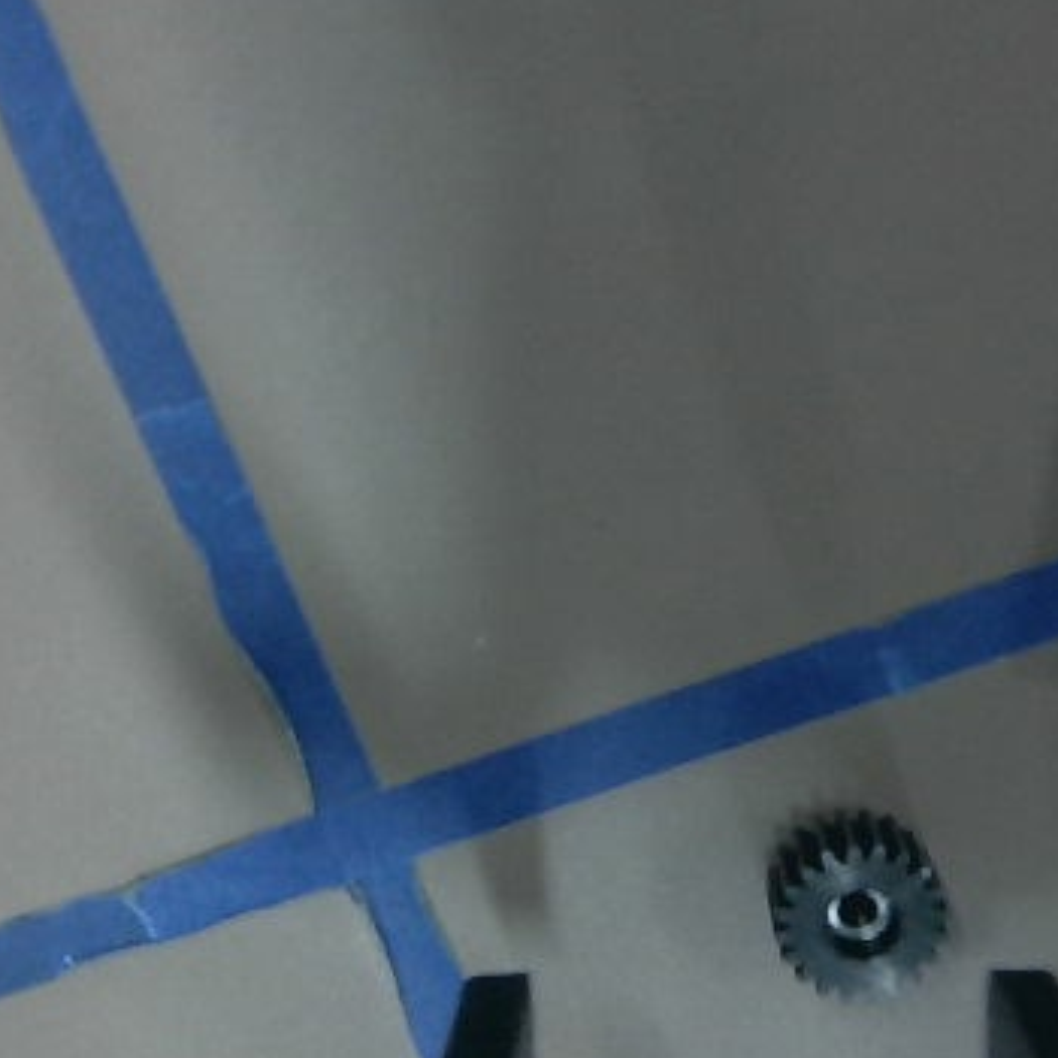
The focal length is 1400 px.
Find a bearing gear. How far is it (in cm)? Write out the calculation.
Position in the image: (860, 911)
Endpoints: (813, 822), (898, 993)
Size in pixels = √((898 − 813)² + (993 − 822)²) = 191 px
Physical size ≈ 2.3 cm
Distance = focal length × physical size ÷ size in pixels = 1400 × 2.3 ÷ 191 = 16.9 cm
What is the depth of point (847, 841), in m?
0.173
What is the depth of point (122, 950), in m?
0.184
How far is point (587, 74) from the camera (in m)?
0.160
